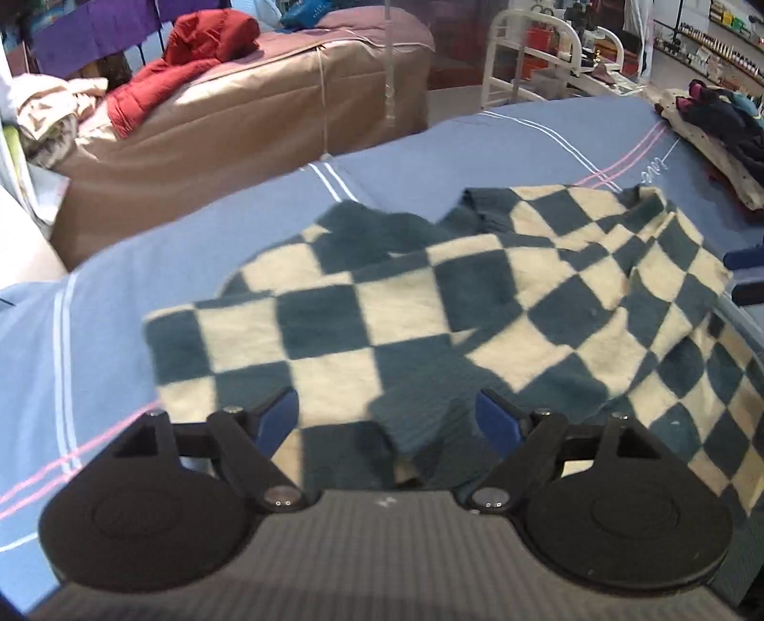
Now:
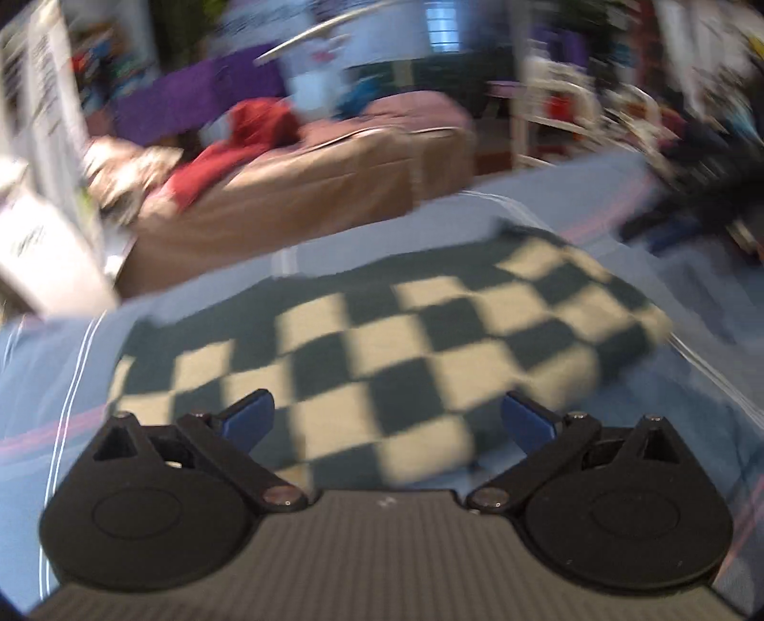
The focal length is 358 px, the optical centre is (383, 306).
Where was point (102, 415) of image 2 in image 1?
hidden
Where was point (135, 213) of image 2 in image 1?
[72, 144]
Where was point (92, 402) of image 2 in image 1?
[131, 409]
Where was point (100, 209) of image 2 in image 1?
[31, 148]
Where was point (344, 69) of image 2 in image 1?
out of view
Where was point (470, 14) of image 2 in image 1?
out of view
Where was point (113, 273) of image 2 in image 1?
[50, 219]
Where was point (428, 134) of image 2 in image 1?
[397, 49]
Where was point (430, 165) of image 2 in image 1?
[397, 79]
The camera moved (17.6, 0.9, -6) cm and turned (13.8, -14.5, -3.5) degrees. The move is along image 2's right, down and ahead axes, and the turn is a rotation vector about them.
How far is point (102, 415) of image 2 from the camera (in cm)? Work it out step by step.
Match in image 1: hidden, so can't triangulate
Depth ≈ 25.6 cm
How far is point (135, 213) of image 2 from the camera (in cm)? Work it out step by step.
Match in image 1: (72, 144)
Lens distortion: too large to triangulate
Depth ≈ 86.1 cm
